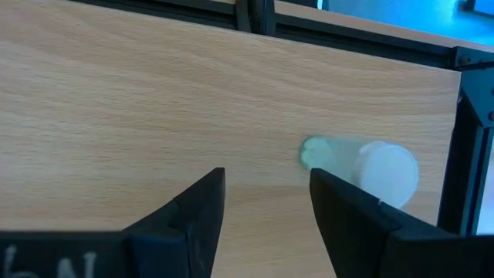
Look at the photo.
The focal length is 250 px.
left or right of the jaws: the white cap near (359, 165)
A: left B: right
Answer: B: right
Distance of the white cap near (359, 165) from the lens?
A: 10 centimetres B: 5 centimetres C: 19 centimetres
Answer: A: 10 centimetres
